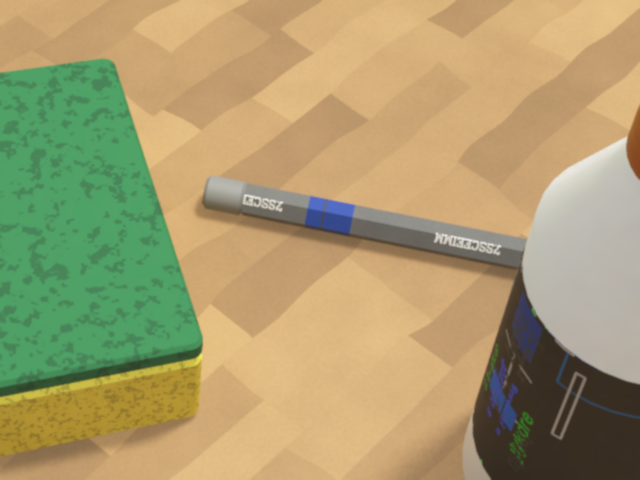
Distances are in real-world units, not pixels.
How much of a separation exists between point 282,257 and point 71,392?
3.39 inches

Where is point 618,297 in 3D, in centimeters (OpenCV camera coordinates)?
(5.9, 1.1, 29.0)

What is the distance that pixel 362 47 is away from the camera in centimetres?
47.2

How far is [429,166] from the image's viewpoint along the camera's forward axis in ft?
1.45

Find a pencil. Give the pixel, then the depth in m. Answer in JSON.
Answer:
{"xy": [362, 222], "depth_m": 0.412}

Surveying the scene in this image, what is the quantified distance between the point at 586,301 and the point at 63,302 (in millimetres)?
131

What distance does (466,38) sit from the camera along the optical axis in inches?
18.88

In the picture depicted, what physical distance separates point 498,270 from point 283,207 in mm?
64

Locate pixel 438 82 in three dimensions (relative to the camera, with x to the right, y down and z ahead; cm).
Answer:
(3.8, -5.0, 46.5)

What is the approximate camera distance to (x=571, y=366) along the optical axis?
1.003 feet

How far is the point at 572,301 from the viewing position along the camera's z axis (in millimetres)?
295

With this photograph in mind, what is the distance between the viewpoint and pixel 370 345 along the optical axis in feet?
1.30

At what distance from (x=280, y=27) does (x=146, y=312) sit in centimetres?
15.0

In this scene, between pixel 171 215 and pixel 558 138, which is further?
pixel 558 138

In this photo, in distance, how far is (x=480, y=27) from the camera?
1.587 ft

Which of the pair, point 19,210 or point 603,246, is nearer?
point 603,246

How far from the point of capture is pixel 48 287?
0.36 m

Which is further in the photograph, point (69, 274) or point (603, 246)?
point (69, 274)
